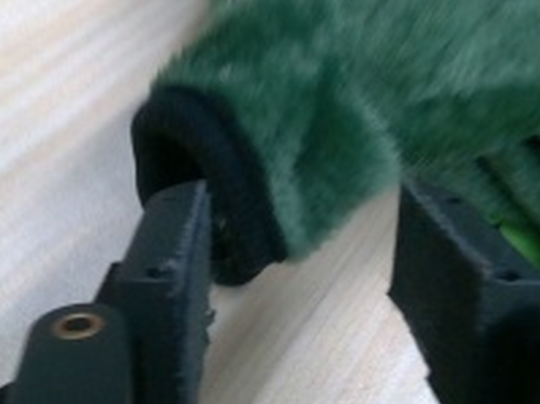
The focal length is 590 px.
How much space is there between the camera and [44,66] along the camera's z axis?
16.1cm

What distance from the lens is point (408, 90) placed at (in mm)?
135

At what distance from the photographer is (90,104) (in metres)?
0.158

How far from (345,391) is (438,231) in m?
0.066

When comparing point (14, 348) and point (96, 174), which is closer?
point (14, 348)

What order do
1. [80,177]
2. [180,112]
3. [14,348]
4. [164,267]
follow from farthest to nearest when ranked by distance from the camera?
1. [80,177]
2. [14,348]
3. [180,112]
4. [164,267]

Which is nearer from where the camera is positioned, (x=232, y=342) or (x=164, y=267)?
(x=164, y=267)

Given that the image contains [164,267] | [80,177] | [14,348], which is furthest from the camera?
[80,177]

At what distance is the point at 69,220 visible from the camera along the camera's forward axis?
14.1 centimetres

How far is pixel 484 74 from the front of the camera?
140 mm

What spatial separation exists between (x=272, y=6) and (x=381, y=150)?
0.109 feet

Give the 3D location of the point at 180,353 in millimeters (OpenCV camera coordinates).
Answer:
(-11, 18, 72)

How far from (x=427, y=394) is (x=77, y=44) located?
132 millimetres

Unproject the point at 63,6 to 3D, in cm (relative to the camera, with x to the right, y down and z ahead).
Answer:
(-6.1, -5.8, 17.2)

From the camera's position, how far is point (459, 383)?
7.7 centimetres

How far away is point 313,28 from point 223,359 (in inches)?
2.94

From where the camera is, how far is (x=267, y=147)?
0.347ft

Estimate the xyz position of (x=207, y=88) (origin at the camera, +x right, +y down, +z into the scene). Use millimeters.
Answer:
(-11, -20, 105)

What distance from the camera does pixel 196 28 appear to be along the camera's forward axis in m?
0.179

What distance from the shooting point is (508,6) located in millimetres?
145

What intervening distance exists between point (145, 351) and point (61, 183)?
0.086 m

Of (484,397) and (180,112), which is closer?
(484,397)
